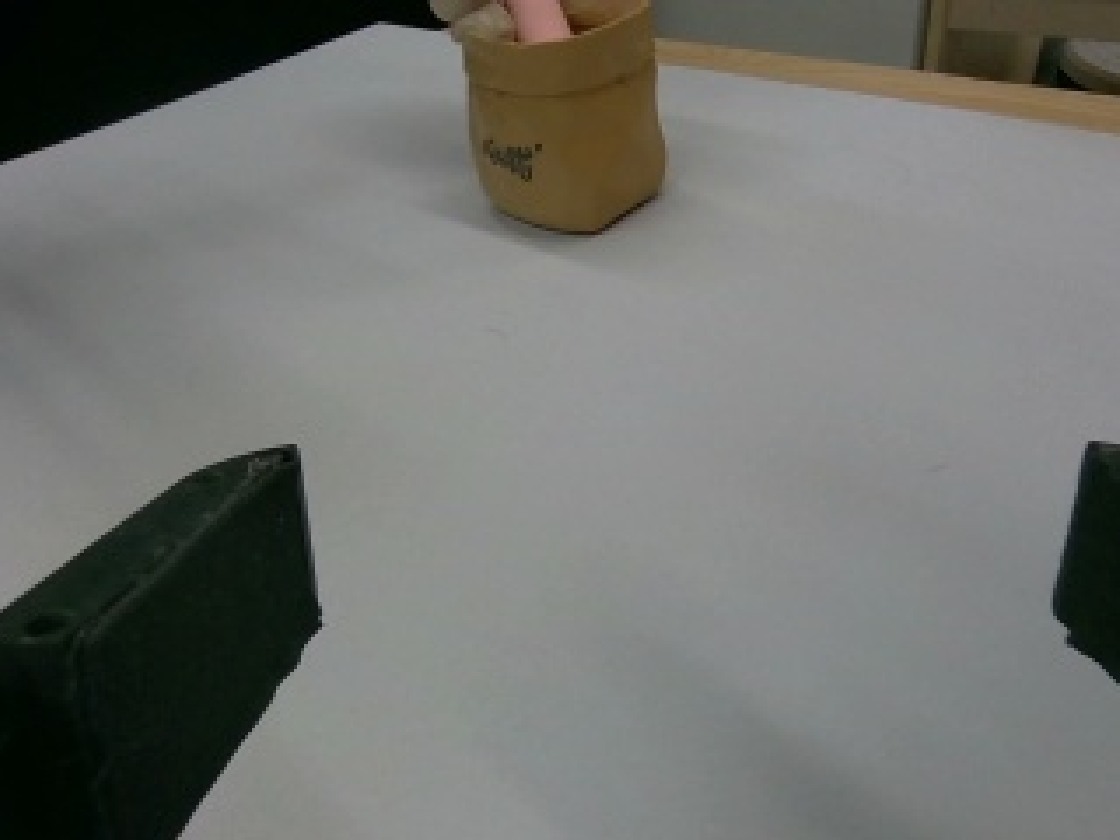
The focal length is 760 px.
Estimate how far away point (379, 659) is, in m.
0.178
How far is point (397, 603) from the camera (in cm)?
19.0
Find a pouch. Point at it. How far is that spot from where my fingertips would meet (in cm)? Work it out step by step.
Where the fingertips would meet: pixel (674, 463), depth ≈ 11.2 cm
Pouch: pixel (565, 141), depth ≈ 29.0 cm
Forward = object depth − fingertip depth = 29.0 − 11.2 = 17.8 cm
Right of the fingertips ≈ -2.8 cm
Down from the fingertips ≈ -11.3 cm
Total distance = √(forward² + right² + down²) = √(17.8² + (-2.8)² + (-11.3)²) = 21.3 cm
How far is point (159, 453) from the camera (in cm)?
24.8
